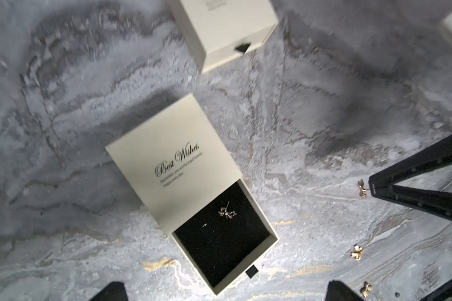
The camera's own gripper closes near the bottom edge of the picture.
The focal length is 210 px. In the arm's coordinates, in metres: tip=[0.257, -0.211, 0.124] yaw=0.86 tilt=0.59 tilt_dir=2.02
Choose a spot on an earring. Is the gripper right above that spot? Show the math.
Earring: pixel (224, 213)
Where the gripper would land: (200, 243)
Gap right in the image ~ 0.021 m
Gap up in the image ~ 0.025 m
Image right, in the arm's axes = (cos(yaw), sin(yaw)) = (cos(0.86), sin(0.86)) = (0.652, 0.758)
Image up, in the arm's axes = (-sin(yaw), cos(yaw)) = (-0.758, 0.652)
Move = gap right * image right + gap up * image up = 0.021 * (0.652, 0.758) + 0.025 * (-0.758, 0.652) = (-0.005, 0.032) m
Target = tip + move = (0.257, -0.211) + (-0.005, 0.032) = (0.252, -0.179) m
Length of the move = sqrt((-0.005)**2 + 0.032**2) = 0.032 m
Lined up (within 0.02 m)? 0.032 >= 0.02, so no
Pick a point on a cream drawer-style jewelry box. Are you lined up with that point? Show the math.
Cream drawer-style jewelry box: pixel (172, 157)
Where the gripper would land: (200, 243)
Gap right in the image ~ -0.025 m
Gap up in the image ~ 0.067 m
Image right, in the arm's axes = (cos(yaw), sin(yaw)) = (cos(0.86), sin(0.86)) = (0.652, 0.758)
Image up, in the arm's axes = (-sin(yaw), cos(yaw)) = (-0.758, 0.652)
Move = gap right * image right + gap up * image up = -0.025 * (0.652, 0.758) + 0.067 * (-0.758, 0.652) = (-0.067, 0.025) m
Target = tip + move = (0.257, -0.211) + (-0.067, 0.025) = (0.190, -0.186) m
Length of the move = sqrt((-0.067)**2 + 0.025**2) = 0.072 m
Lined up (within 0.02 m)? 0.072 >= 0.02, so no
